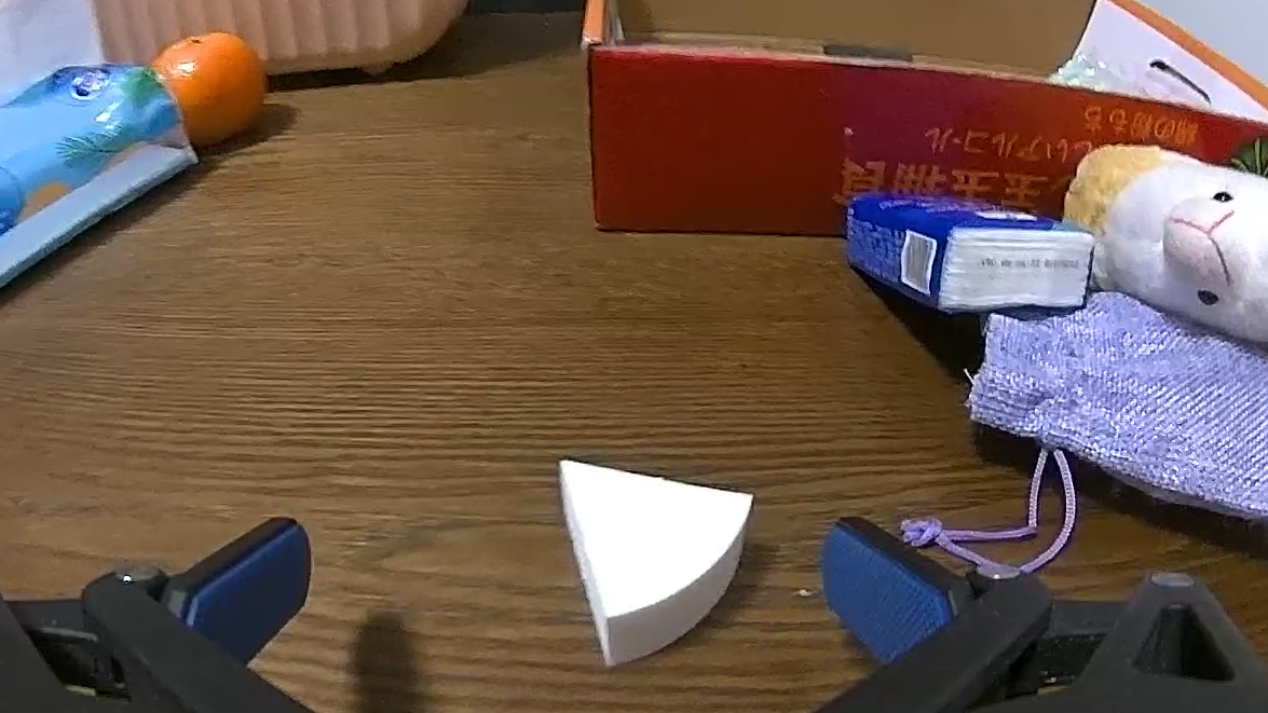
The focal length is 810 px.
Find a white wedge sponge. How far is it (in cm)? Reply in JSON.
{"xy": [655, 557], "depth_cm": 15.6}
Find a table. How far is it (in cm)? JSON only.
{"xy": [358, 298], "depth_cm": 26.7}
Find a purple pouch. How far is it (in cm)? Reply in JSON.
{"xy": [1168, 406], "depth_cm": 16.4}
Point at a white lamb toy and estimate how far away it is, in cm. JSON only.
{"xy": [1211, 255], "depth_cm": 15.7}
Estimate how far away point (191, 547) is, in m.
0.18
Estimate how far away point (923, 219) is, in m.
0.21
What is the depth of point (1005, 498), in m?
0.19
